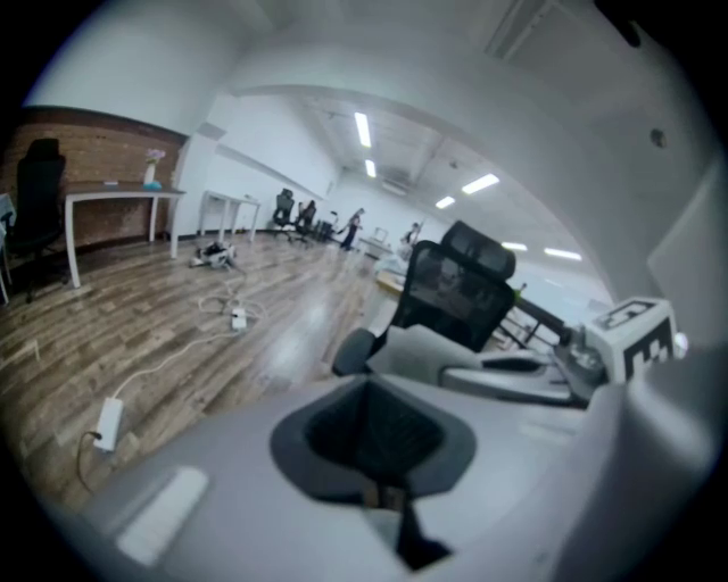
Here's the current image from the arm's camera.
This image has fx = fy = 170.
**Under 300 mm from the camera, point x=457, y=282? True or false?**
False.

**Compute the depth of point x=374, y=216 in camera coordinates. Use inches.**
233.0 in.

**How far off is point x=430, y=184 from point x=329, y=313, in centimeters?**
Straight line: 575.4 cm.

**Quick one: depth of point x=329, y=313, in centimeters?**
Somewhere near 179.2 cm.

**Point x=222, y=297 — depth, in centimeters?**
Approximately 125.4 cm.

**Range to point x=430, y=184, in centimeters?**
Approximately 510.0 cm.

